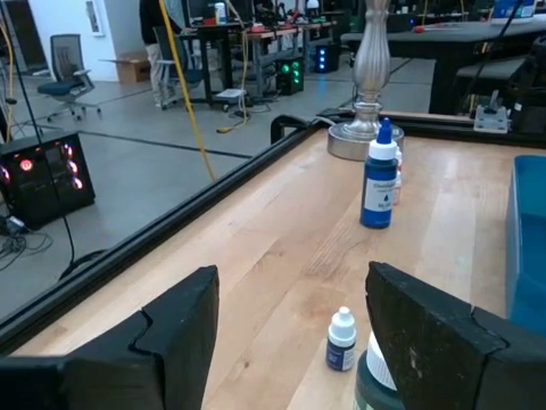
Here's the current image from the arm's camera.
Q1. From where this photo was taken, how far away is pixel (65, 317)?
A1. ~30cm

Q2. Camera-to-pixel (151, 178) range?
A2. ~221cm

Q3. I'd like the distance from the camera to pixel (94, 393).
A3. ~4cm

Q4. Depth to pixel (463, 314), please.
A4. ~7cm

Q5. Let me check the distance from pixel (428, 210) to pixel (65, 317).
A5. ~39cm

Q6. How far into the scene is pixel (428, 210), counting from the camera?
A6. ~44cm

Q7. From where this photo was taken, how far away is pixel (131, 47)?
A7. ~426cm

